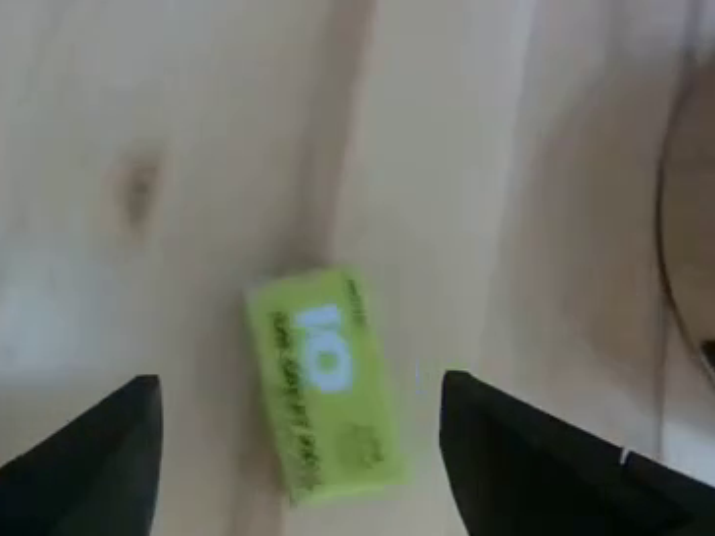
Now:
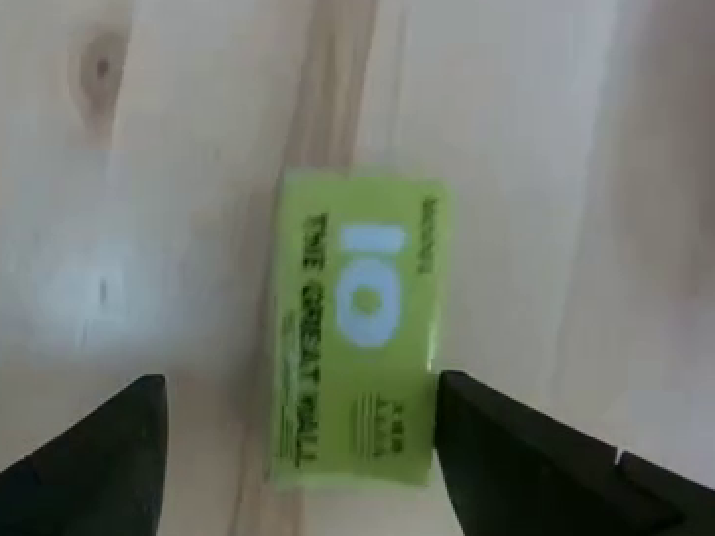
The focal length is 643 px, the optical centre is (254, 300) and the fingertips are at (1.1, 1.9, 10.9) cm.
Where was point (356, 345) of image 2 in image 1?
[328, 392]
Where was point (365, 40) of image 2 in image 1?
[336, 178]
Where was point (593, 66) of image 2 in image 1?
[495, 203]
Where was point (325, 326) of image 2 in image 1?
[303, 382]
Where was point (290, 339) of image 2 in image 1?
[280, 402]
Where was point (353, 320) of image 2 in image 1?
[321, 375]
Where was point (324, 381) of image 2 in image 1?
[312, 423]
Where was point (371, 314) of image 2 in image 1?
[332, 369]
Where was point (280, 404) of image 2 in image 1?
[285, 448]
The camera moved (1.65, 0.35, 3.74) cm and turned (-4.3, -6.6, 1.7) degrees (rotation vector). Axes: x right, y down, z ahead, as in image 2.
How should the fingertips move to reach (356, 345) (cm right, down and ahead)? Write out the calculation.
Match in image 1: (328, 392)
Lens distortion: small
Corrected for the turn = (328, 392) rotated by (4.3, 6.6, -1.7) degrees = (406, 341)
Disparity in x = 406 − 356 = 50 px
Pixels from centre = 406 − 254 = 152 px
Depth = (focal length × move right − pixels from centre × move ahead) ÷ disparity = (643 × 1.65 − 152 × 3.74) ÷ 50 = (1060.95 − 568.48) ÷ 50 = 492.47 ÷ 50 = 9.8 cm
Right of the camera = (x − centre x) × depth ÷ focal length = (356 − 254) × 9.8 ÷ 643 = 1.6 cm
Down from the camera = (y − centre y) × depth ÷ focal length = (345 − 300) × 9.8 ÷ 643 = 0.7 cm
From the fingertips = (right, down, depth) − fingertips = (1.6, 0.7, 9.8) − (1.1, 1.9, 10.9) = (0.5, -1.2, -1.1) cm
Is that point where the fingertips would close? maybe
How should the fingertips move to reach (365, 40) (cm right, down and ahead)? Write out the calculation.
Match in image 1: (336, 178)
Lens distortion: small
Corrected for the turn = (336, 178) rotated by (4.3, 6.6, -1.7) degrees = (410, 120)
Disparity in y = 120 − 40 = 80 px
Pixels from centre = 120 − 300 = -180 px
Depth = (focal length × move down − pixels from centre × move ahead) ÷ disparity = (643 × 0.35 − (-180) × 3.74) ÷ 80 = (225.05 − (-673.2)) ÷ 80 = 898.25 ÷ 80 = 11.2 cm
Right of the camera = (x − centre x) × depth ÷ focal length = (365 − 254) × 11.2 ÷ 643 = 1.9 cm
Down from the camera = (y − centre y) × depth ÷ focal length = (40 − 300) × 11.2 ÷ 643 = -4.5 cm
From the fingertips = (right, down, depth) − fingertips = (1.9, -4.5, 11.2) − (1.1, 1.9, 10.9) = (0.8, -6.4, 0.3) cm
Is that point where the fingertips would close? no
